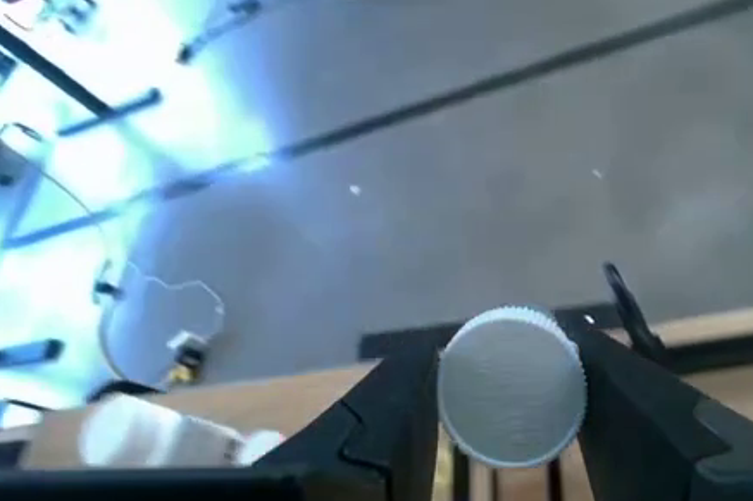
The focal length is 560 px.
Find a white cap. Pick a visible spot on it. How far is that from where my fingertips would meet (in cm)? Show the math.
Where the fingertips would meet: pixel (510, 351), depth ≈ 10.9 cm
White cap: pixel (510, 381), depth ≈ 9.5 cm
Forward = object depth - fingertip depth = 9.5 - 10.9 = -1.4 cm
Right of the fingertips ≈ -0.1 cm
Down from the fingertips ≈ 0.3 cm
Straight-line distance = √(forward² + right² + down²) = √((-1.4)² + (-0.1)² + 0.3²) = 1.4 cm
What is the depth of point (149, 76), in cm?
302.2
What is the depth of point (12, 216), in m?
2.941
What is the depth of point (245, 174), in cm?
226.4
